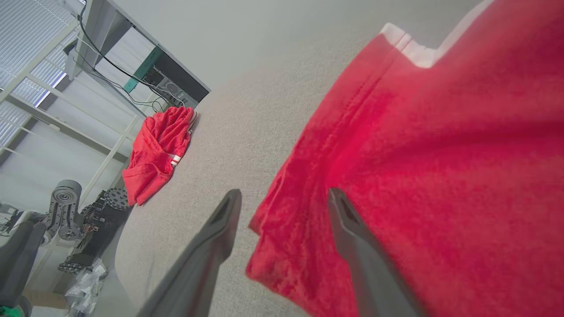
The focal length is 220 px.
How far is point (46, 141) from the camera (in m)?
1.692
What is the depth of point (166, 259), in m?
0.244
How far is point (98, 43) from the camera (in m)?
0.950
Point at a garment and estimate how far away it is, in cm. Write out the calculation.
Position in the image: (163, 137)
Opposite edges: (130, 205), (179, 107)
Span in pixels = sqrt((179 - 130)^2 + (205 - 107)^2) = 110 px
Actual span: about 20.8 cm
Depth = focal length * actual span / span in pixels = 220 * 20.8 / 110 = 41.6 cm
